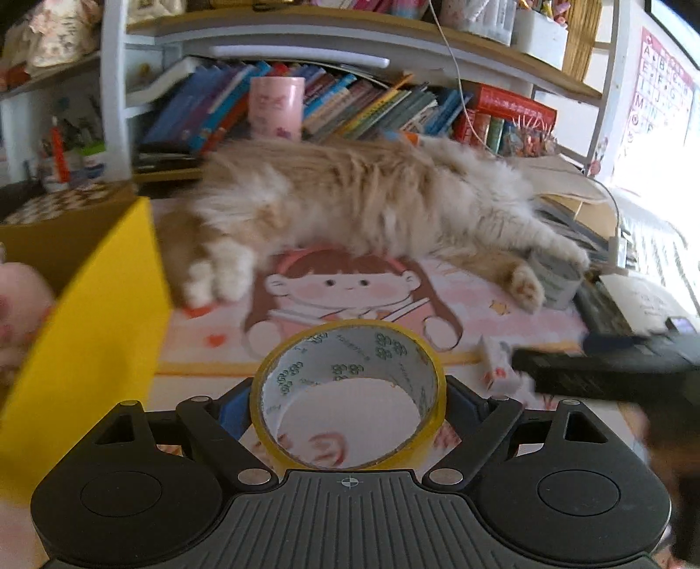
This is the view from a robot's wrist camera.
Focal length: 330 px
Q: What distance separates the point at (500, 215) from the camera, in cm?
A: 37.7 cm
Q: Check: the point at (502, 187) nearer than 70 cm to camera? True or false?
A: True
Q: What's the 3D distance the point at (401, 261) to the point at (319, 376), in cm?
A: 25.5 cm
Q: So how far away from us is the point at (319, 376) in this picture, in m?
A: 0.159 m
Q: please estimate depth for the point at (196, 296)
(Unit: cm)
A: 27.6 cm
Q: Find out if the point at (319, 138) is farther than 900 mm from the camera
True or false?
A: False
